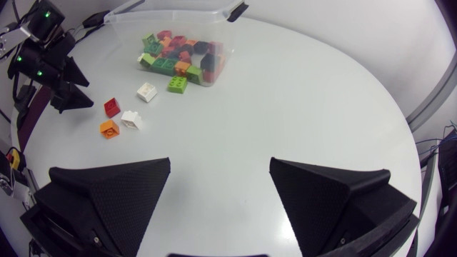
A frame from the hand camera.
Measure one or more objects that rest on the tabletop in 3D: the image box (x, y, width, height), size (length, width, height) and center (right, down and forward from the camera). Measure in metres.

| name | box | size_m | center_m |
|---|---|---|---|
| white toy brick | [121, 111, 21, 18] | [0.039, 0.022, 0.030] | [-0.183, -0.013, 0.276] |
| white toy brick | [137, 83, 20, 20] | [0.042, 0.037, 0.022] | [-0.176, -0.074, 0.314] |

